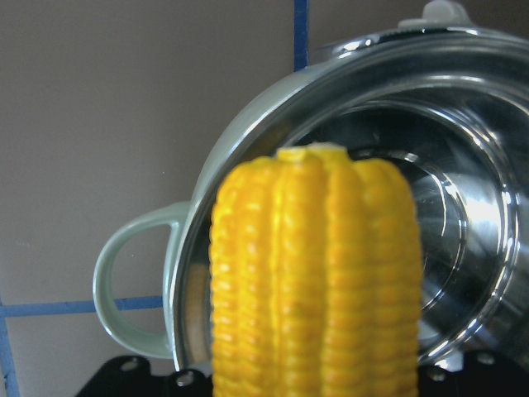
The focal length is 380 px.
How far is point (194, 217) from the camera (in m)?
0.155
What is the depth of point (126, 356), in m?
0.114
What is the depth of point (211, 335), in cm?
17.1
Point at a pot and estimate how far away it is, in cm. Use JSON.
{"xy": [378, 93], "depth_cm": 16.3}
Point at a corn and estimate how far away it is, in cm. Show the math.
Pixel: (315, 250)
Opposite edges: (211, 270), (421, 270)
Size in the image = 421 - 211 = 210 px
True size ≈ 5.5 cm
Depth = focal length * true size / size in the image = 380 * 5.5 / 210 = 10.0 cm
